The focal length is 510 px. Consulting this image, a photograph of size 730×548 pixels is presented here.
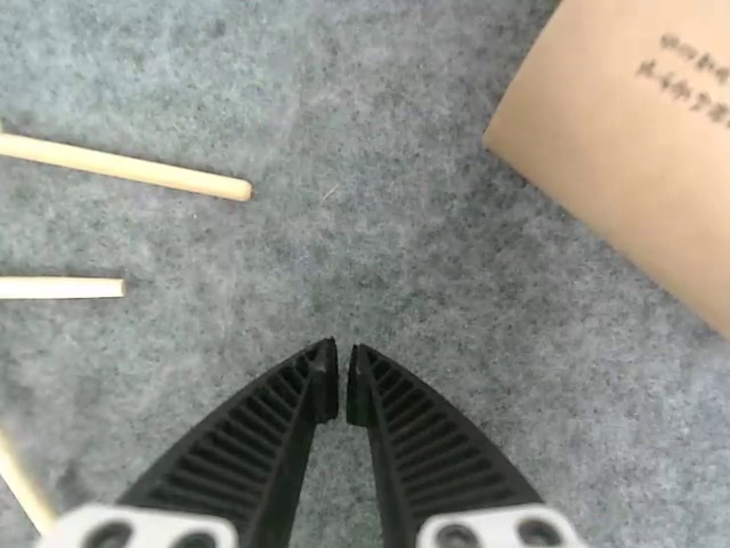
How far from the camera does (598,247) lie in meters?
0.141

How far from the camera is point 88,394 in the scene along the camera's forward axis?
13.1cm

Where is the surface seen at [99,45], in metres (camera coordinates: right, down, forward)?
(-0.075, -0.062, 0.140)

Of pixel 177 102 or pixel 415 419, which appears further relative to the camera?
pixel 177 102

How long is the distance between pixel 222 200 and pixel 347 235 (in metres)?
0.034

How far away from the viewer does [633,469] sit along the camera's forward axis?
137 millimetres

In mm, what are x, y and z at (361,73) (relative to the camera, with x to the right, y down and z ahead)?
(-4, -55, 142)

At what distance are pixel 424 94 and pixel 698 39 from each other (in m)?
0.072

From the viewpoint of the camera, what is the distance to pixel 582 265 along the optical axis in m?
0.141

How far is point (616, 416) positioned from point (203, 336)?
0.111 meters

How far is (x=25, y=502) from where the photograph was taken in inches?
4.94

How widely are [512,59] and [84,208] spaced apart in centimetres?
12.2

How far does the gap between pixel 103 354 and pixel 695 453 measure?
0.158m

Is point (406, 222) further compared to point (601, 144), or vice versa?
point (406, 222)

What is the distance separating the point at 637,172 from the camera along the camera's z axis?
0.315 feet

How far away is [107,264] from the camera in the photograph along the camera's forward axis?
0.135 metres

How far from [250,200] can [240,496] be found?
79 mm

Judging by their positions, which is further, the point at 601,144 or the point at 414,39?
the point at 414,39

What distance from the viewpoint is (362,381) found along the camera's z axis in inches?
4.46

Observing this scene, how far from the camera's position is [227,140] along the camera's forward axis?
0.456 feet

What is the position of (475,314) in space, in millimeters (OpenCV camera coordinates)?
(26, 11, 138)
